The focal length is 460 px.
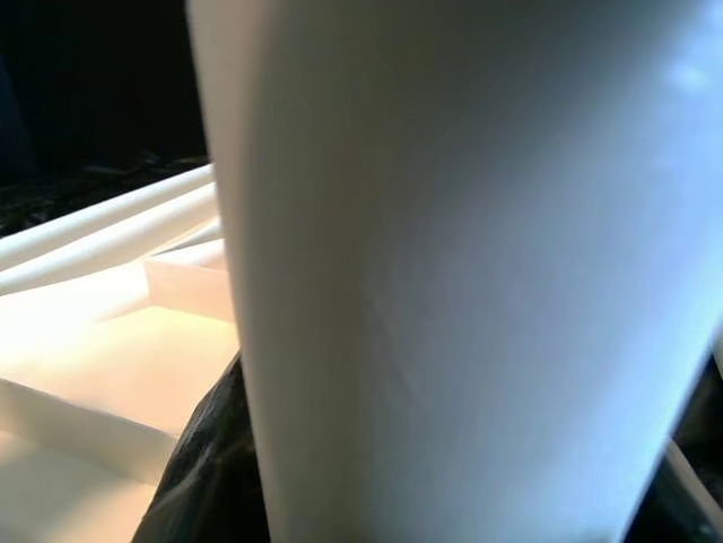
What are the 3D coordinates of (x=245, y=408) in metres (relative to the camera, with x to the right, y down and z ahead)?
(-0.017, 0.021, 0.066)

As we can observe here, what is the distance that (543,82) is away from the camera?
0.154 feet

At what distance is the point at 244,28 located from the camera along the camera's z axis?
4.8 centimetres

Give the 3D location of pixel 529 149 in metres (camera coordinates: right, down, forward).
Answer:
(0.018, -0.013, 0.050)

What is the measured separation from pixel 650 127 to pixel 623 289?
0.064 feet

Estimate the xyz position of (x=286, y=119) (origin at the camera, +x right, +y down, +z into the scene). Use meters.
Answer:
(-0.008, -0.016, 0.051)

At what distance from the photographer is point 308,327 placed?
0.06 m

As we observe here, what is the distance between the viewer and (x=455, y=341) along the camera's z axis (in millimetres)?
59

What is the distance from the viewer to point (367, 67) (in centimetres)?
4.7

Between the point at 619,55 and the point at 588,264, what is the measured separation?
0.075ft

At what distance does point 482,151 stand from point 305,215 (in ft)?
0.07

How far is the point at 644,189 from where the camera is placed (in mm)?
52

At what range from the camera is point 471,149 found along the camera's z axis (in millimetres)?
50

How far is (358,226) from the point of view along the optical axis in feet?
0.18

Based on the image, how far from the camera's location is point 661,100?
47mm
